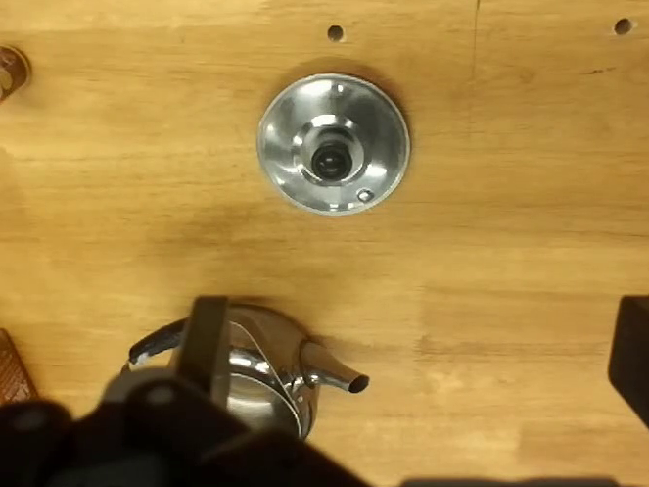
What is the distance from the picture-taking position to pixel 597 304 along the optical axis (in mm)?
504

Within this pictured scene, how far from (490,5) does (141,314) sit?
0.330 meters

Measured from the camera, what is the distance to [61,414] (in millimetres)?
106

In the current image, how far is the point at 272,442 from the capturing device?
95 millimetres

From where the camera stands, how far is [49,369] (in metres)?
0.586

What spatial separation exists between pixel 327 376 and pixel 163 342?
0.113 m

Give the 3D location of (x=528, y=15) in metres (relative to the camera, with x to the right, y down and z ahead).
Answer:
(0.114, -0.128, 0.406)

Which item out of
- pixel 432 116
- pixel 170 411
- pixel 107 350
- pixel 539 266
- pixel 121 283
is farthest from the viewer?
pixel 107 350

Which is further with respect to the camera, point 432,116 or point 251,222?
point 251,222

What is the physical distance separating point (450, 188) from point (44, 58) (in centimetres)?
27.0

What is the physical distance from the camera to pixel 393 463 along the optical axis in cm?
60.7

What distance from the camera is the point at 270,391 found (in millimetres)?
457

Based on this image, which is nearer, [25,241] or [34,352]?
[25,241]

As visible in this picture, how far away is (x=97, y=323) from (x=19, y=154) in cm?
14.6

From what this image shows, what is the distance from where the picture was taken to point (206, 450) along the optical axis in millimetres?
97

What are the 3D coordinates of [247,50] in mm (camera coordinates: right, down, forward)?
(-47, -116, 430)

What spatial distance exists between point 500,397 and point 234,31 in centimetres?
33.5

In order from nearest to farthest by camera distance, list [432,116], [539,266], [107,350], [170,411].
[170,411]
[432,116]
[539,266]
[107,350]

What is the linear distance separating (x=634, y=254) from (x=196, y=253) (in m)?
0.297

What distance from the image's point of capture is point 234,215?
492 millimetres

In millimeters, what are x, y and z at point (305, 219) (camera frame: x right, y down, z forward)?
(-13, -17, 489)

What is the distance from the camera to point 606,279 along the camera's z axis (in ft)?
1.617
